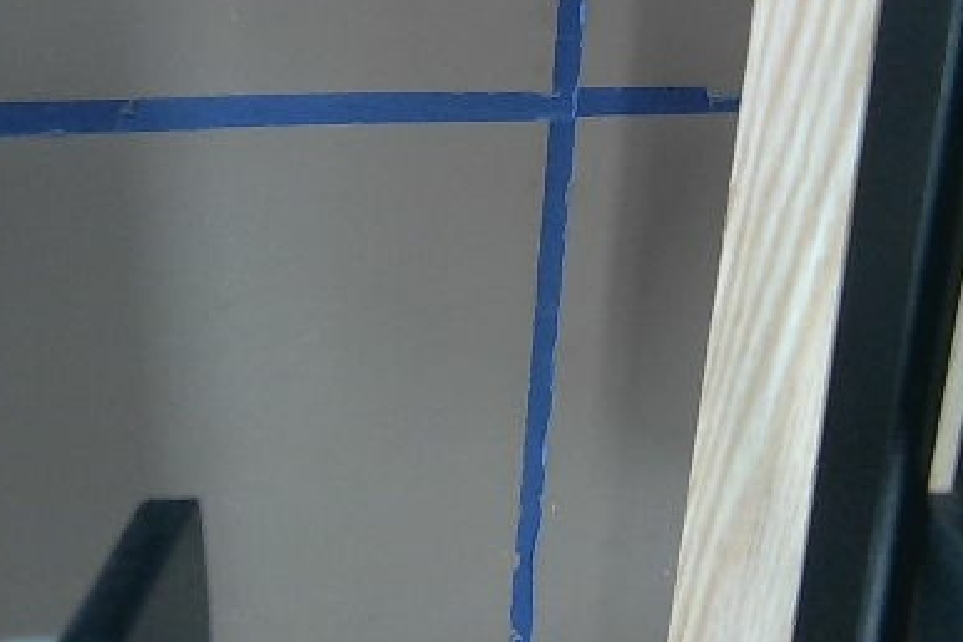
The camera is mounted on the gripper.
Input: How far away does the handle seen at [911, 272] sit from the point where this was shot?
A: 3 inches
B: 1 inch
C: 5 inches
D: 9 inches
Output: C: 5 inches
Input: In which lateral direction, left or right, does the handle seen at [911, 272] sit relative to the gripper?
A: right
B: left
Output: A: right
